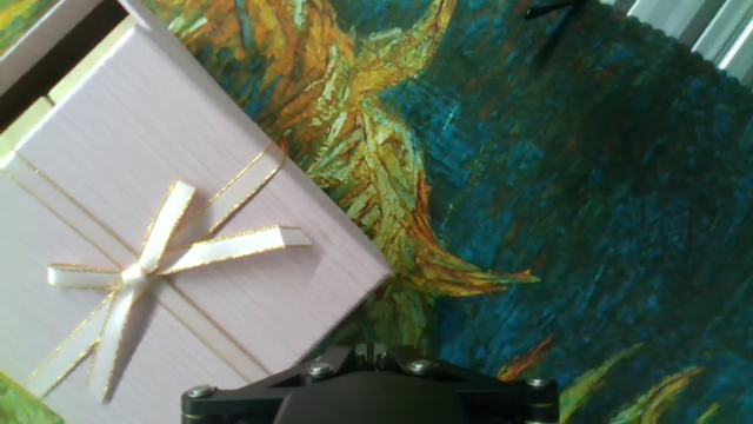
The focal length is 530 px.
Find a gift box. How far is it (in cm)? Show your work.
Location: (190, 264)
Endpoints: (9, 376), (262, 132)
Size in the image = sqrt((262 - 9)**2 + (376 - 132)**2) = 351 px
Real size ~ 15.3 cm
Depth = focal length * real size / size in the image = 530 * 15.3 / 351 = 23.1 cm
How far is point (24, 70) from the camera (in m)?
0.269
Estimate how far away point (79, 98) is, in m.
0.217
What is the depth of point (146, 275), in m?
0.227
